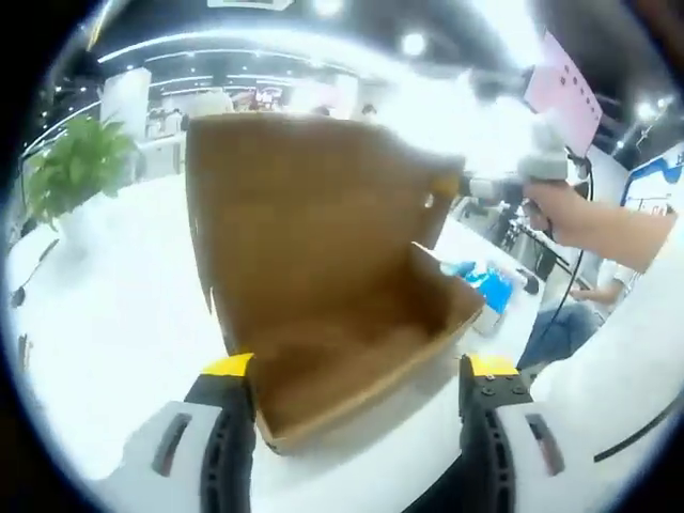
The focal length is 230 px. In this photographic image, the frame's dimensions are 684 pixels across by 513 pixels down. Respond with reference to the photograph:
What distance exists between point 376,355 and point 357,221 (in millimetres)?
166

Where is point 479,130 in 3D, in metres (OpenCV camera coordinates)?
(2.218, -2.294, 3.085)

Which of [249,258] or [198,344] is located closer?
[249,258]

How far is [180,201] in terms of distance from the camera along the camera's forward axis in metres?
0.510

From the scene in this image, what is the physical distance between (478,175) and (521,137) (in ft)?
13.852

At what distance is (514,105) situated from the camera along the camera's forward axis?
249.5 centimetres

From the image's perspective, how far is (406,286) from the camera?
1.204 feet

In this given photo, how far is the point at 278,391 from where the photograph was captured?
200mm

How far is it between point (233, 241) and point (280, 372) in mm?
152

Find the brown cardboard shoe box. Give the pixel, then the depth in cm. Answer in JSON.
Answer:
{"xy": [353, 353], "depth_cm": 26.5}

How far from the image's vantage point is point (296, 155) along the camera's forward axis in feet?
0.504

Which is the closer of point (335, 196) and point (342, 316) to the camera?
point (335, 196)

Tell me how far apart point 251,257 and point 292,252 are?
41 mm

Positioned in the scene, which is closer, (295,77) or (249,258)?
(249,258)

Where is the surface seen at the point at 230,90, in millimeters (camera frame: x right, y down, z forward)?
(-1886, -2586, 2319)

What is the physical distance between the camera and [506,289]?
14.35 inches

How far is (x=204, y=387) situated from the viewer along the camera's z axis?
0.215 feet

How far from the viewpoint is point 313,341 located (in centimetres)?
26.7
